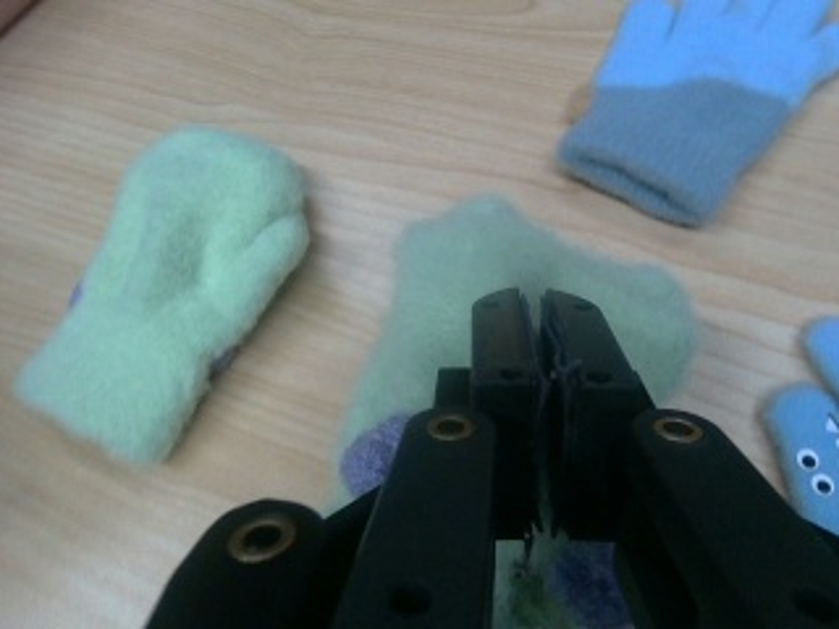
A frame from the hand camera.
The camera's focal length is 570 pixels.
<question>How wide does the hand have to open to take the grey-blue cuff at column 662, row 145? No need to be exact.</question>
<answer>About 2 in.</answer>
